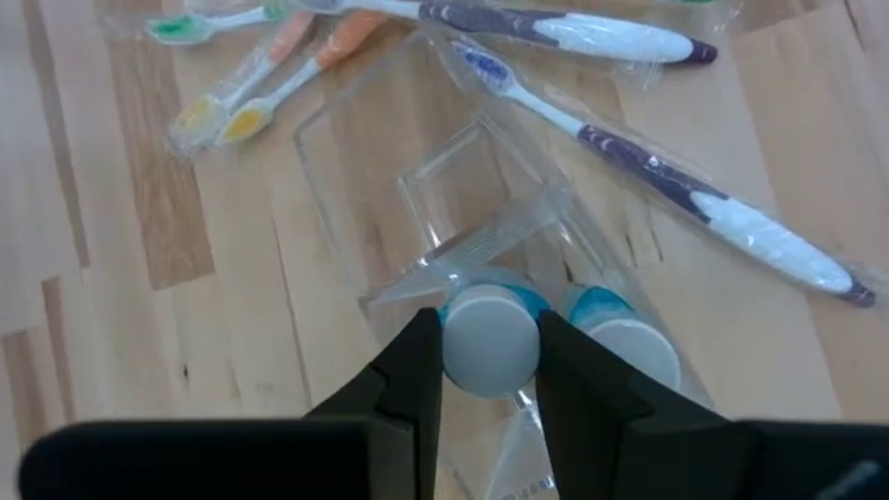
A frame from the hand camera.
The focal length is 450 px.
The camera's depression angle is 73°.
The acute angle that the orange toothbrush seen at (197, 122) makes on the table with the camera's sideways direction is 28°.
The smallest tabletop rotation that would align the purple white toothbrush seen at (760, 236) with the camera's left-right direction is 35°.
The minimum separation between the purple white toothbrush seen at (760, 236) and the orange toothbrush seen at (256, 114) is 3.6 cm.
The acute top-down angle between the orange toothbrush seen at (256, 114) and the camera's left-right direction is 33°.
